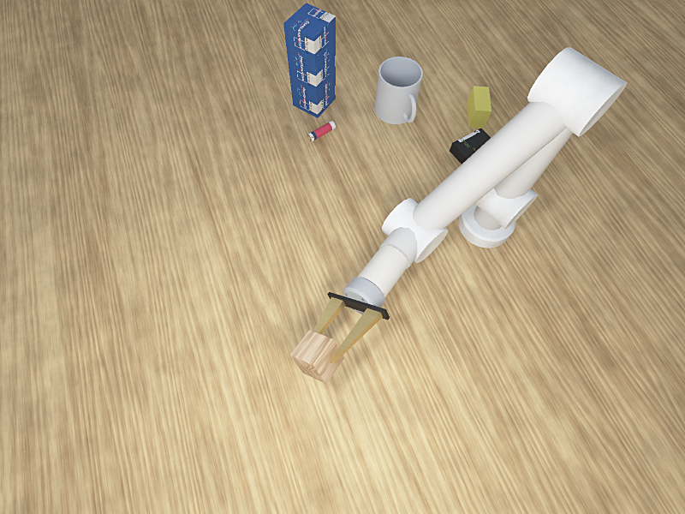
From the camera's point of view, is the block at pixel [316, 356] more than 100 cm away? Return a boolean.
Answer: False
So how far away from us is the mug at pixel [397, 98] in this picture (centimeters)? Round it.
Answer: 89
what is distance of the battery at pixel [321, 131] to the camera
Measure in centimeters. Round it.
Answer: 92
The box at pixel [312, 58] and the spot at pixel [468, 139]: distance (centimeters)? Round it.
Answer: 36
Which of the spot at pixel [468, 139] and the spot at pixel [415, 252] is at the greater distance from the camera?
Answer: spot at pixel [468, 139]
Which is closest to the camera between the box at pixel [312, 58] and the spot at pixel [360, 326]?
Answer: spot at pixel [360, 326]
